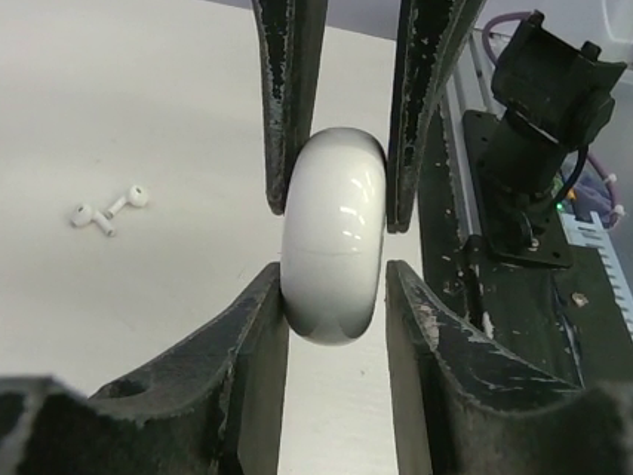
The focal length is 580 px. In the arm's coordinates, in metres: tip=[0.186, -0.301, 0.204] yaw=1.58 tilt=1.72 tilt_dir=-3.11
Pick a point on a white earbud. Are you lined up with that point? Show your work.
White earbud: pixel (85, 214)
Spot straight below the gripper: (336, 272)
Offset right in the image ≈ -0.141 m
Offset up in the image ≈ 0.183 m
Image right, in the arm's axes = (cos(yaw), sin(yaw)) = (cos(1.58), sin(1.58)) = (-0.009, 1.000)
Image up, in the arm's axes = (-sin(yaw), cos(yaw)) = (-1.000, -0.009)
Move = offset right * image right + offset up * image up = -0.141 * (-0.009, 1.000) + 0.183 * (-1.000, -0.009) = (-0.182, -0.143) m
Target = tip + move = (0.186, -0.301) + (-0.182, -0.143) = (0.004, -0.444) m
Distance to move = sqrt((-0.182)^2 + (-0.143)^2) = 0.231 m
Lined up (within 0.02 m)? 0.231 >= 0.02, so no
